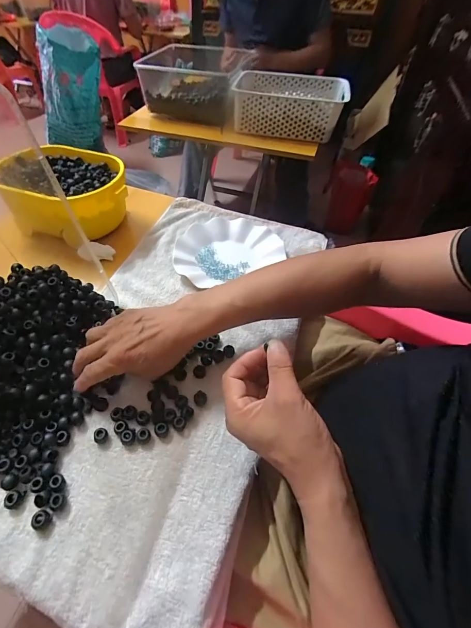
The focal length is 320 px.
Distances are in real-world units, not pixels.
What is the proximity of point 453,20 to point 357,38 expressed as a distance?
521mm

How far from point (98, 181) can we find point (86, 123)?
3.772ft

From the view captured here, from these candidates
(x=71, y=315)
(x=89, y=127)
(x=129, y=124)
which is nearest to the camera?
(x=71, y=315)

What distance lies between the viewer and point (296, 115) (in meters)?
0.841

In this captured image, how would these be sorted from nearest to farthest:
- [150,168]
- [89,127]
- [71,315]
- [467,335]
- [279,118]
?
[71,315]
[467,335]
[279,118]
[89,127]
[150,168]

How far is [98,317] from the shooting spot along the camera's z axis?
42.0cm

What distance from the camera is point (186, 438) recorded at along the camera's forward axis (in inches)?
14.15

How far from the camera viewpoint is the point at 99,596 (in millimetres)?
275

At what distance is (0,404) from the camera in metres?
0.320

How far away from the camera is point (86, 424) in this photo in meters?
0.354

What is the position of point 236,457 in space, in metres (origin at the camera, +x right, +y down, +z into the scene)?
(-0.003, 0.151, 0.353)

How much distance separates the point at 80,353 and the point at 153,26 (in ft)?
7.647

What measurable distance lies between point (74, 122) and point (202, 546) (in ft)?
5.520

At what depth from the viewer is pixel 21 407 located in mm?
329

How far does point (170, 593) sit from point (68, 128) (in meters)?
1.716

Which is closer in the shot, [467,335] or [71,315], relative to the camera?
[71,315]

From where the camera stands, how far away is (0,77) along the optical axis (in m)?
1.843

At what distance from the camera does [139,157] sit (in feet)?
6.427

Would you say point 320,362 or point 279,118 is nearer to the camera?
point 320,362

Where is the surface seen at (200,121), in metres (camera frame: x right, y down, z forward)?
(-0.119, -0.617, 0.956)

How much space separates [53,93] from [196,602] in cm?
169.8

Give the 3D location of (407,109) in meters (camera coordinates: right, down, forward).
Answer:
(0.696, -0.853, 1.329)
